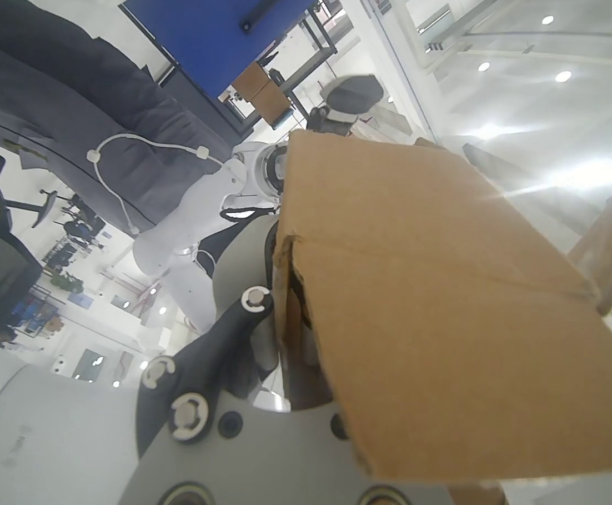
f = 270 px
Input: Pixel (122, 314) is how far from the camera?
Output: 207.2 in from the camera.
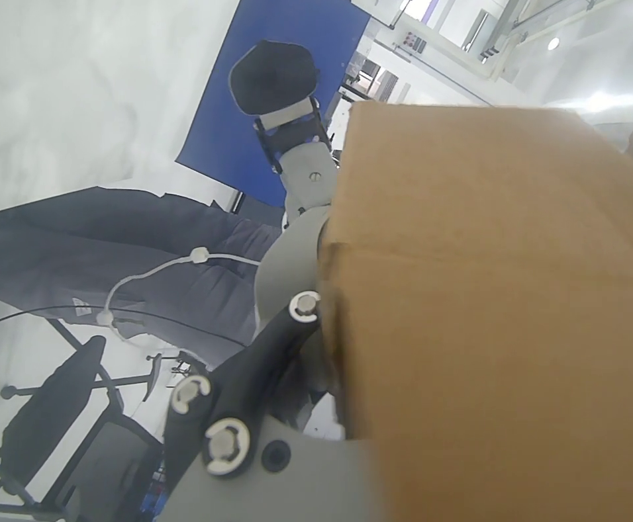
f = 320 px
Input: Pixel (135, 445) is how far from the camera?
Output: 56.3 in from the camera.
